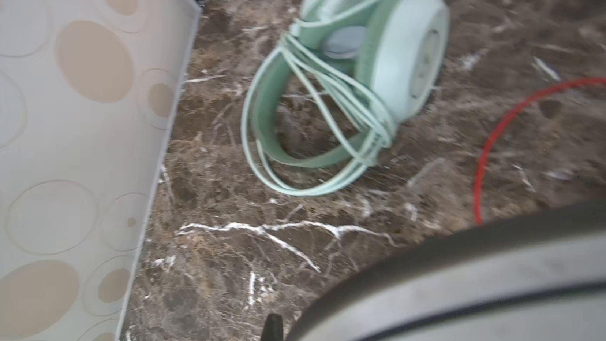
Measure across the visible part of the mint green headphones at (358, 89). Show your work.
True size: about 15.3 cm
Edges: (280, 39), (405, 120)
Apparent size = sqrt((405 - 280)^2 + (120 - 39)^2) = 149 px
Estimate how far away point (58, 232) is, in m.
0.365
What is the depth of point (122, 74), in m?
0.404
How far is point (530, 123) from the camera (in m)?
0.222
